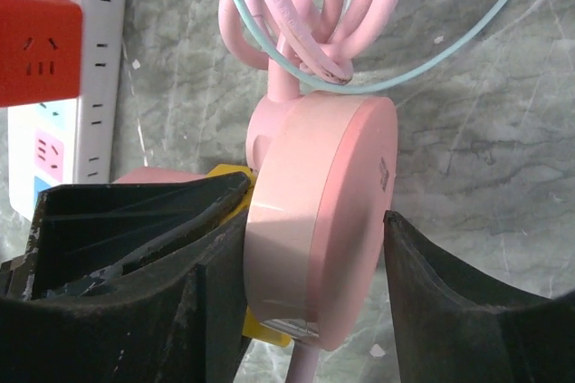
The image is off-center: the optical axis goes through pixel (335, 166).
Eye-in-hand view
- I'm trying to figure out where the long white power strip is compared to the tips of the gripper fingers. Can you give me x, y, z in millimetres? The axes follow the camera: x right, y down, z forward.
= (-180, -45, 118)
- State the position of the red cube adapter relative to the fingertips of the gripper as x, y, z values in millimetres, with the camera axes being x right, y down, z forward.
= (-161, -92, 52)
